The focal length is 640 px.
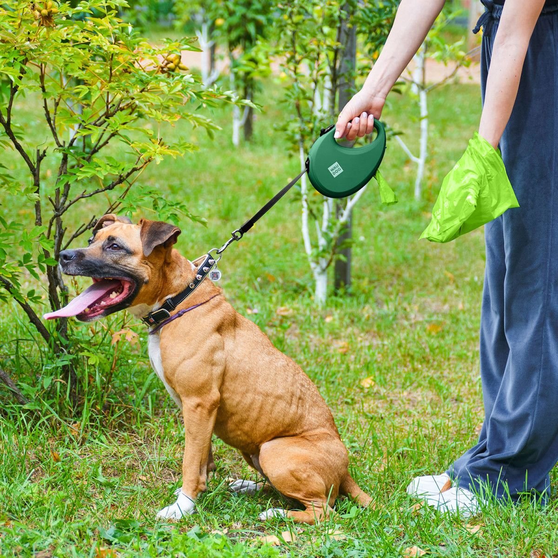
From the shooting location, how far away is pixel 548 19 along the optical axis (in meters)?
2.75

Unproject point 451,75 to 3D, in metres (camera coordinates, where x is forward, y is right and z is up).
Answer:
(7.82, 2.12, 2.50)

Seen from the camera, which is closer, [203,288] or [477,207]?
[477,207]

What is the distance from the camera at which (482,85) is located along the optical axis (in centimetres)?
308

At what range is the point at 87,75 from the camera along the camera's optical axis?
10.8ft

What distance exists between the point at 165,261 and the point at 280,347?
2001 mm

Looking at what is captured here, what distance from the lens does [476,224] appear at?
2.49 meters

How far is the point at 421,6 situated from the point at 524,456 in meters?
2.15

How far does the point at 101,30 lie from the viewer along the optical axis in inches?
133

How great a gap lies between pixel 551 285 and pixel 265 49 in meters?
4.05

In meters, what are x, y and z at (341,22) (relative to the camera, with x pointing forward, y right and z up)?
(5.84, 0.57, 2.36)

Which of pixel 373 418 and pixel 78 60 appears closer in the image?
pixel 78 60

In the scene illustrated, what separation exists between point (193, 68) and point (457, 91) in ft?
26.2

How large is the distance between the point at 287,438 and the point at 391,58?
1863 millimetres

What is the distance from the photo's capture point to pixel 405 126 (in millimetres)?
14297

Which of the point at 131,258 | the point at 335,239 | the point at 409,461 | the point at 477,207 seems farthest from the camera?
the point at 335,239

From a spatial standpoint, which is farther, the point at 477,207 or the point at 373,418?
the point at 373,418

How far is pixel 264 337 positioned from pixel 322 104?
3.49m

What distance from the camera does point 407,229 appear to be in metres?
8.31

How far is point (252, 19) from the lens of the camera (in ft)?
37.6

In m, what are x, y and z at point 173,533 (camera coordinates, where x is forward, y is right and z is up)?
(2.60, -0.43, -1.04)

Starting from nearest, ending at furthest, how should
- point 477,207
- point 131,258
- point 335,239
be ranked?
point 477,207 → point 131,258 → point 335,239

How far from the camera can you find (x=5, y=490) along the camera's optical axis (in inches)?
112
